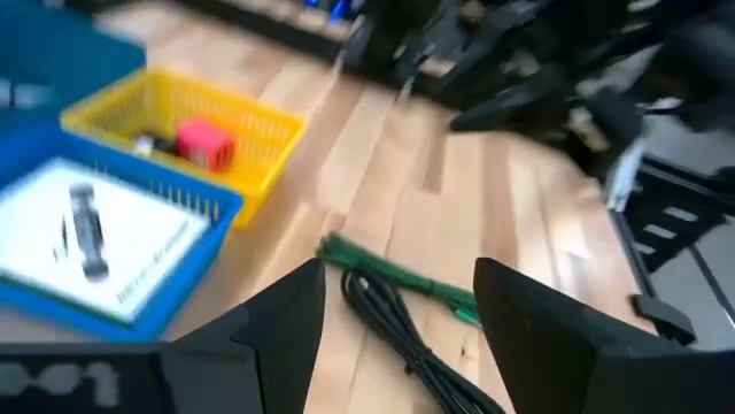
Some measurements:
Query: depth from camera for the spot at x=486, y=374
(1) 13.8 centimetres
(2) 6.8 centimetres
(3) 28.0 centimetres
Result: 3
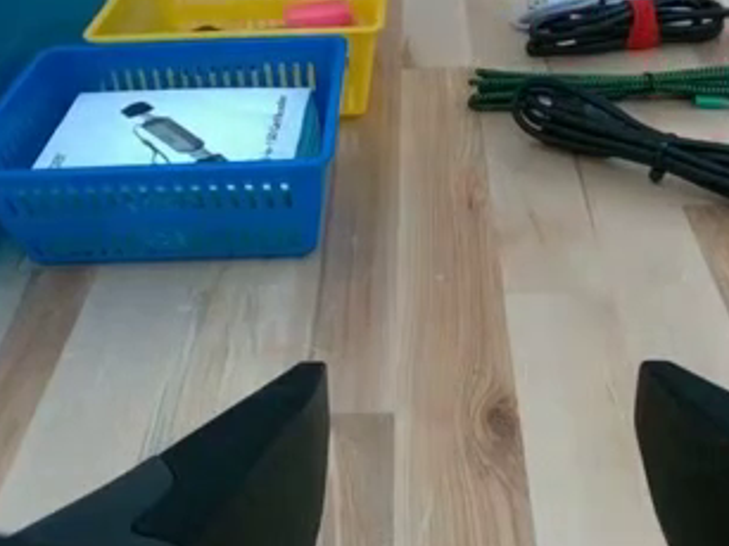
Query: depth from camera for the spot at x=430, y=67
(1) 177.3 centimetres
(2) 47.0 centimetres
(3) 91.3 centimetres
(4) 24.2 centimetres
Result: 2
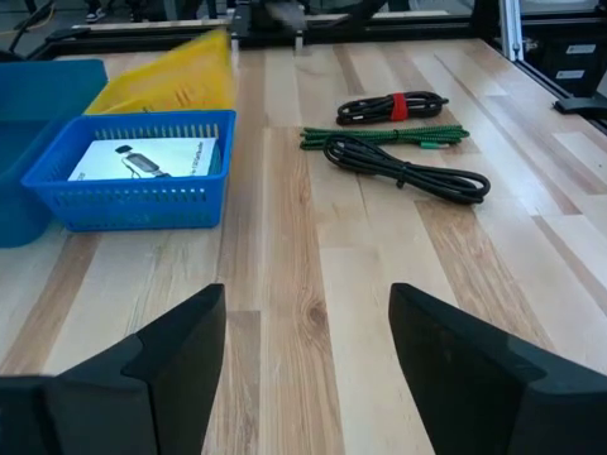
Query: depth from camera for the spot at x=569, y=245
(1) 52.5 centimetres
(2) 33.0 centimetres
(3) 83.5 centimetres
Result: 2
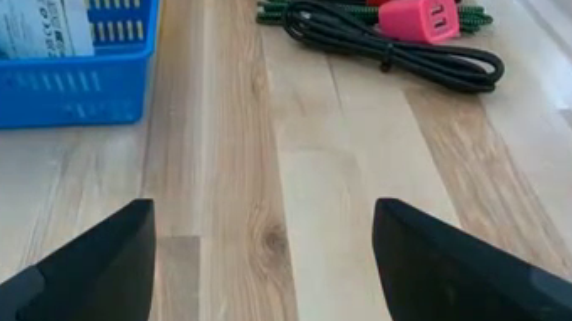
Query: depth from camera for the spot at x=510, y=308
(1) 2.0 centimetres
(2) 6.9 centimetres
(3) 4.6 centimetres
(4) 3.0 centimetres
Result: 2
